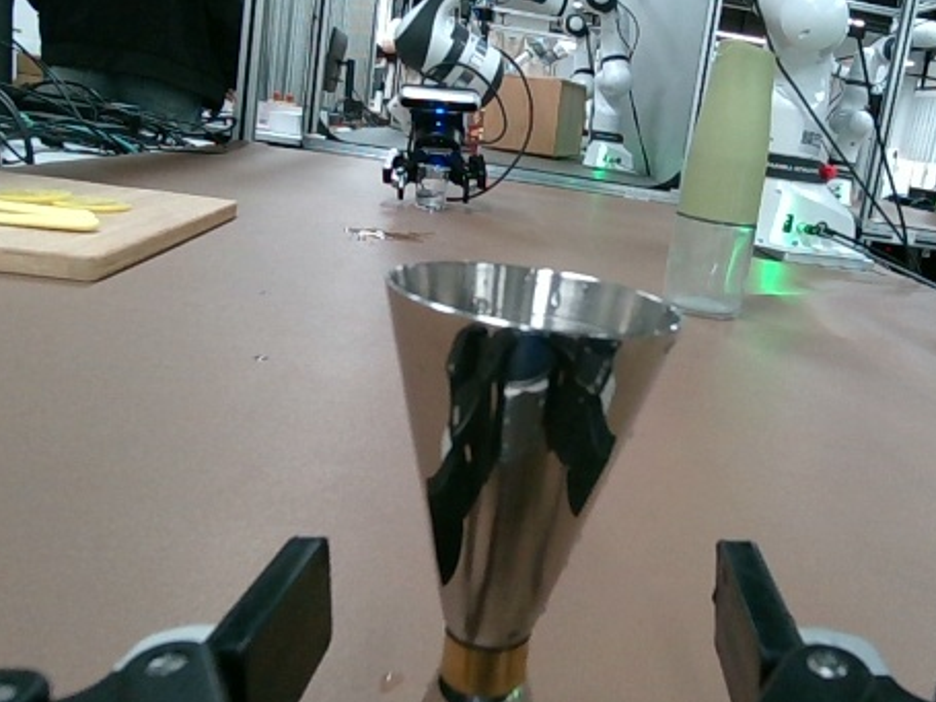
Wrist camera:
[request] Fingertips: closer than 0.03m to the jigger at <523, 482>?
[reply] No.
